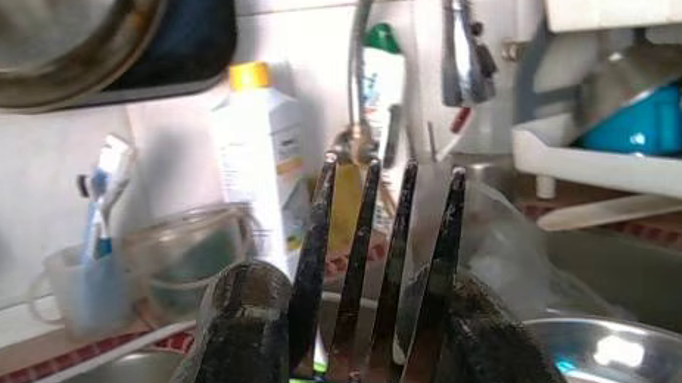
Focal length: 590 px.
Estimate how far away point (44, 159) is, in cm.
55.1
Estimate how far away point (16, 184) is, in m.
0.543
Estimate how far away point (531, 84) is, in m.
0.796
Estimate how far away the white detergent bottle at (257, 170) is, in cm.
59.7
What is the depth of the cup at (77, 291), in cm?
55.9
